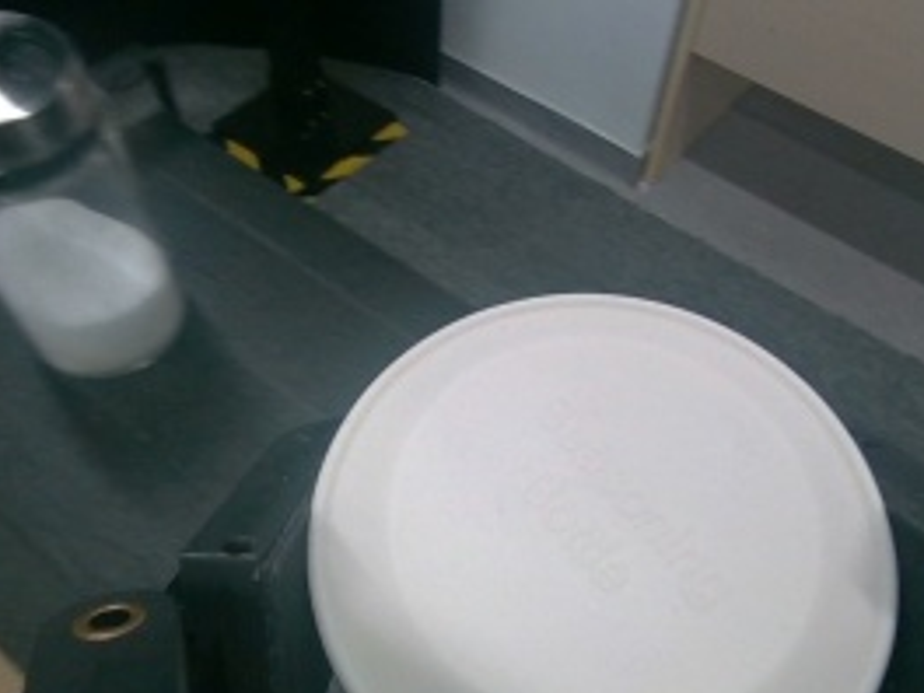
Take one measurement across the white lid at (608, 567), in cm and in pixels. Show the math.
Real span ≈ 6.5 cm
Edges: (309, 567), (894, 567)
Apparent span = 894 − 309 = 585 px
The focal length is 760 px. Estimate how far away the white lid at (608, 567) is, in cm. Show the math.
Depth = focal length × real span ÷ apparent span = 760 × 6.5 ÷ 585 = 8.4 cm
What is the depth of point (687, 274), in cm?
173.9
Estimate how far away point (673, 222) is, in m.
1.86
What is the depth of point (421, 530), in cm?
8.8
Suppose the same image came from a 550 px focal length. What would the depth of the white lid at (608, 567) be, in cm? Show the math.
Depth = focal length × real span ÷ apparent span = 550 × 6.5 ÷ 585 = 6.1 cm
